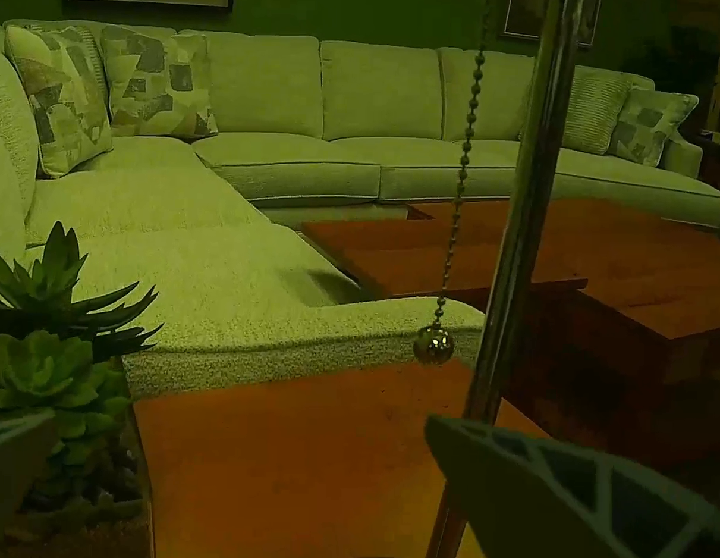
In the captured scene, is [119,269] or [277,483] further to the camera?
[119,269]

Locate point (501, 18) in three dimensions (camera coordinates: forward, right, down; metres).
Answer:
(3.249, 0.815, -1.439)

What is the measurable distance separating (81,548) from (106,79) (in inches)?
79.32

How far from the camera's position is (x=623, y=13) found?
3572 mm

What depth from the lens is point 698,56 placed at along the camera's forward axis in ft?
12.39

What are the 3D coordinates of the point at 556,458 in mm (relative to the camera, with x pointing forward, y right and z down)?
(91, 30, 27)

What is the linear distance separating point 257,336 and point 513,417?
242 millimetres

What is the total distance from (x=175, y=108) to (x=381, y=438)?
1.84 metres

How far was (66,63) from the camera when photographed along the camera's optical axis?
1.50 meters

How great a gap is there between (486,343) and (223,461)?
0.903 feet

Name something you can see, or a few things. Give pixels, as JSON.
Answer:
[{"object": "string", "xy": [462, 161]}]

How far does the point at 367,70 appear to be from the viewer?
2.54 m

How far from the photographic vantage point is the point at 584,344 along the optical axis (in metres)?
1.28

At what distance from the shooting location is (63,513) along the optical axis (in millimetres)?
243

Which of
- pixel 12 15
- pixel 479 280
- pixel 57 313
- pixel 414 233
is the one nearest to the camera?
pixel 57 313

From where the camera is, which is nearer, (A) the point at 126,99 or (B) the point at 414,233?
(B) the point at 414,233

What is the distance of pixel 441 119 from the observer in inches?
108.39

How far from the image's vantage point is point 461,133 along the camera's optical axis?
2824 millimetres
